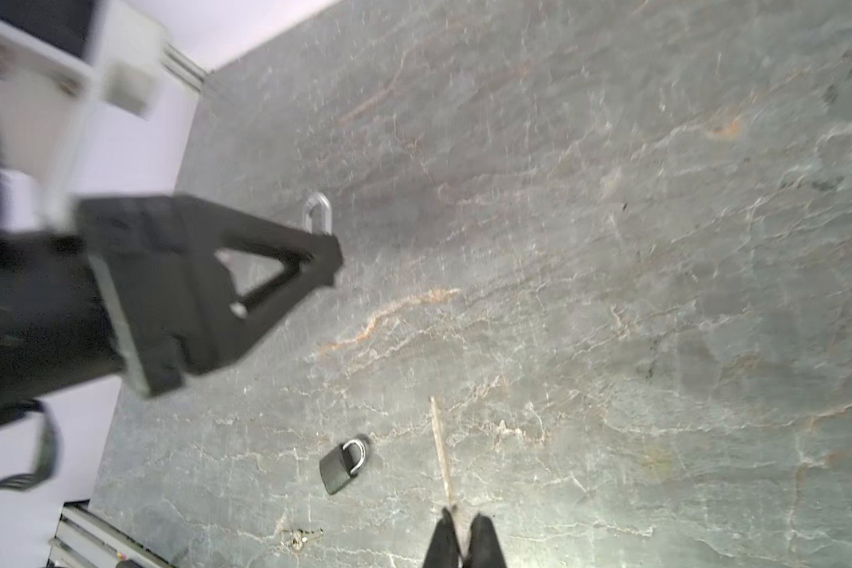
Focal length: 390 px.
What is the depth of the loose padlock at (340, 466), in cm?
34.7
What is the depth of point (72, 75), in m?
0.14
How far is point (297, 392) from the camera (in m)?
0.41
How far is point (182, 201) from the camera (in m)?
0.15
